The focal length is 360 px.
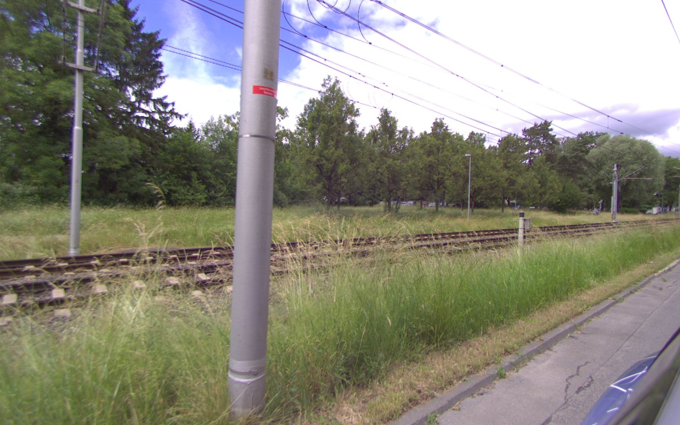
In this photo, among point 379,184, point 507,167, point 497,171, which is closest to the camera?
point 379,184

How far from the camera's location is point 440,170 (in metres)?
34.7

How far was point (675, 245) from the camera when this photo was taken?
13098mm

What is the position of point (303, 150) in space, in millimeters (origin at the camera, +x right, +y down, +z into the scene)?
(-2563, -4177, 25046)

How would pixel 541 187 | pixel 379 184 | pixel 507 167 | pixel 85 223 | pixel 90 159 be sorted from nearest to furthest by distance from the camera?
pixel 85 223 → pixel 90 159 → pixel 379 184 → pixel 507 167 → pixel 541 187

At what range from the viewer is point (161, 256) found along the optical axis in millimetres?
10329

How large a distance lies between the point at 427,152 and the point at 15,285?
33.1 meters

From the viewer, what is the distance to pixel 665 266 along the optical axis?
9.43 m

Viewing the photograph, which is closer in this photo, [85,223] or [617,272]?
[617,272]

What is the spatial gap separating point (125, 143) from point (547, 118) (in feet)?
242

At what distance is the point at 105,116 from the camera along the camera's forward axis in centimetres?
2829

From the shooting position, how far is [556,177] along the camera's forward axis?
55.0 meters

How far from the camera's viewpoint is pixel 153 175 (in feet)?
88.4

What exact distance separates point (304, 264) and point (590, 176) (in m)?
91.3

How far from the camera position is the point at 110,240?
1288cm

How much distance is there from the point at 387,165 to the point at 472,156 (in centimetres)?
1128

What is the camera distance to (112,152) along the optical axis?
2337 centimetres

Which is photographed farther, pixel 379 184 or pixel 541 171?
pixel 541 171

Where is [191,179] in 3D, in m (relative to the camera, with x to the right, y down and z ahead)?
(-12.70, -2.72, 30.38)

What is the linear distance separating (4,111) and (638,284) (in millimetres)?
28790

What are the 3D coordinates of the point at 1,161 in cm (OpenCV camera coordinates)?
(-2066, -298, 2152)

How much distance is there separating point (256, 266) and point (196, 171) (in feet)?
78.7

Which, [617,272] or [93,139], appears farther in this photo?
[93,139]
